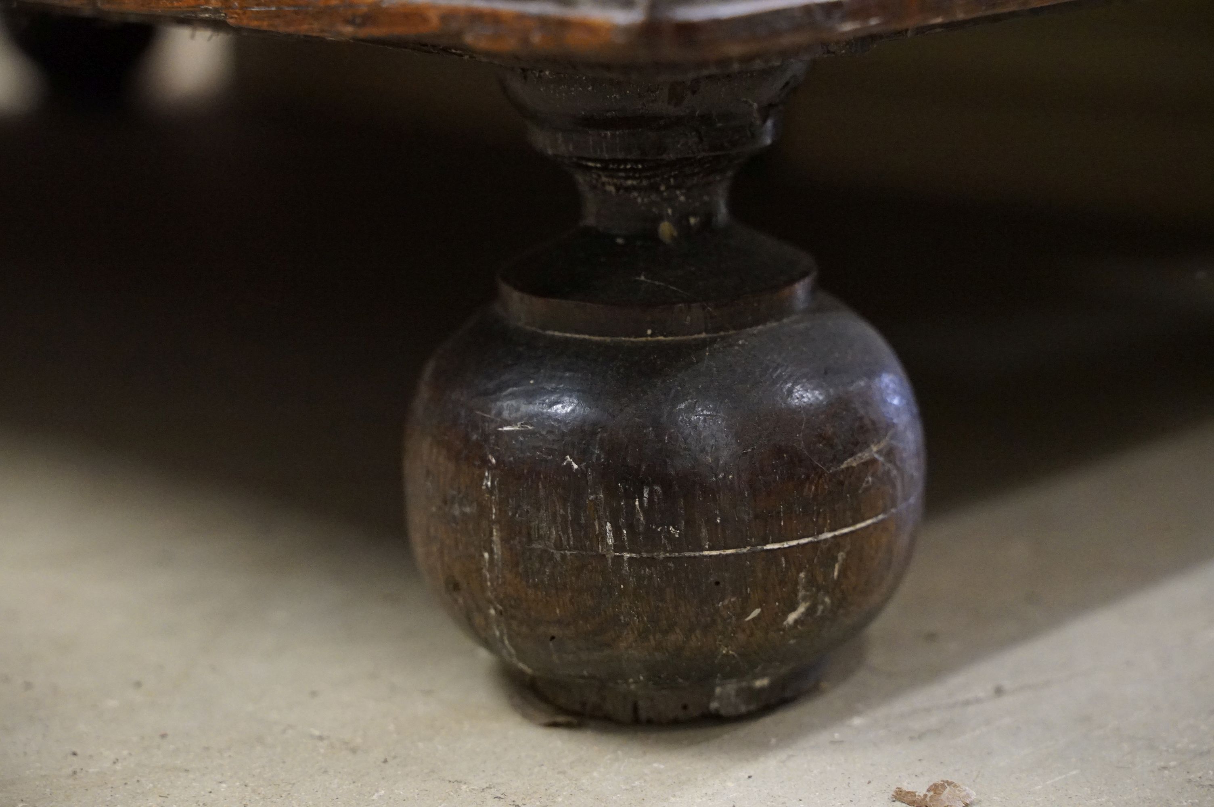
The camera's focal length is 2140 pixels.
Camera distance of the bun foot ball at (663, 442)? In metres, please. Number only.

0.456

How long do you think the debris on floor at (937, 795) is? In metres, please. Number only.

0.017

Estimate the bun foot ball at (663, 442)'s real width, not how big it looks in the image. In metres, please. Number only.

0.113

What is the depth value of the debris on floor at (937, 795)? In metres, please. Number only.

0.458

